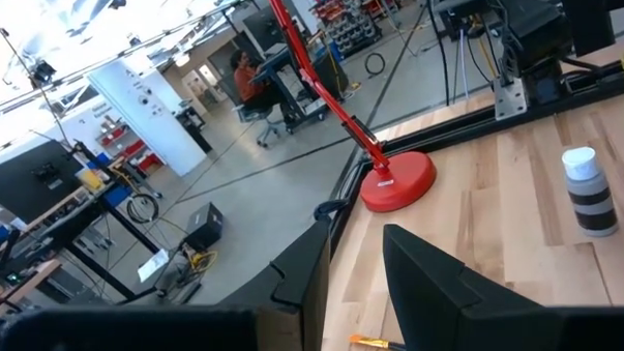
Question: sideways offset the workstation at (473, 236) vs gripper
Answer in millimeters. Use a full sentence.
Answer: The side offset from the fingertips to the workstation at (473, 236) works out to 185 millimeters to the right.

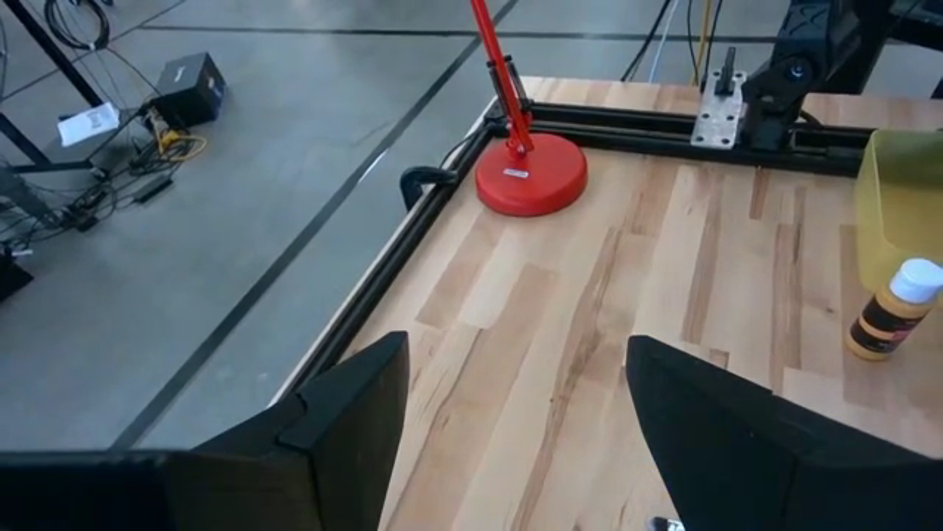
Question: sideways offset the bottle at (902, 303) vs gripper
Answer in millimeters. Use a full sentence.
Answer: The side offset from the fingertips to the bottle at (902, 303) works out to 312 millimeters to the right.

